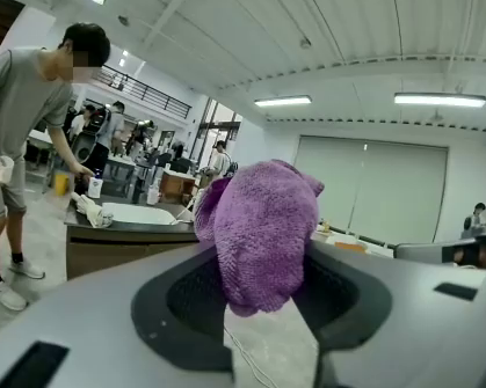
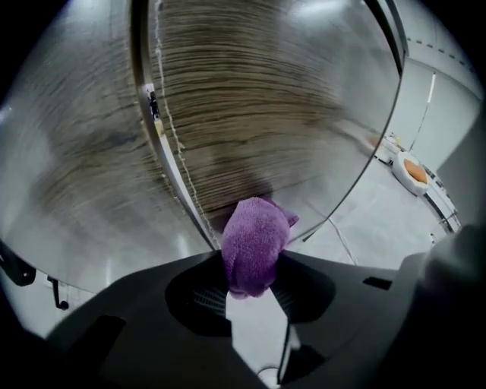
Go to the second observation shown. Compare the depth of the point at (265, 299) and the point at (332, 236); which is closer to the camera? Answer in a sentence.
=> Looking at the point at (265, 299) and the point at (332, 236), what sits nearer the lens is the point at (265, 299).
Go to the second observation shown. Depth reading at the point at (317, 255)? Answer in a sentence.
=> The estimated depth of the point at (317, 255) from the camera is 1.5 feet.
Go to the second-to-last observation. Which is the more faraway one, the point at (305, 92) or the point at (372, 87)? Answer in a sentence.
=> Checking the point at (305, 92) against the point at (372, 87), the farther from the camera turns out to be the point at (305, 92).
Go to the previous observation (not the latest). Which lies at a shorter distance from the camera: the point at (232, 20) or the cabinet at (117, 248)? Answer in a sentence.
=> In the depth comparison of the point at (232, 20) and the cabinet at (117, 248), the closer one is the cabinet at (117, 248).
